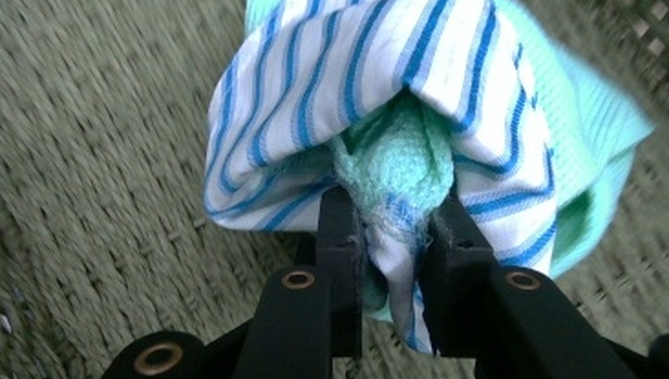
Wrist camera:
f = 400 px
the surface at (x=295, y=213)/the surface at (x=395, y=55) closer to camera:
The surface at (x=395, y=55)
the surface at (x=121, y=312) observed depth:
148mm
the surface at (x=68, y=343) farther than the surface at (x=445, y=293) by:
70mm
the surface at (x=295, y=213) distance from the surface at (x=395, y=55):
47mm
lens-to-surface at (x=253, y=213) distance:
108mm
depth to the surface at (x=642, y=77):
160mm
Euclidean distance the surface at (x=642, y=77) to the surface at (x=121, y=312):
227mm
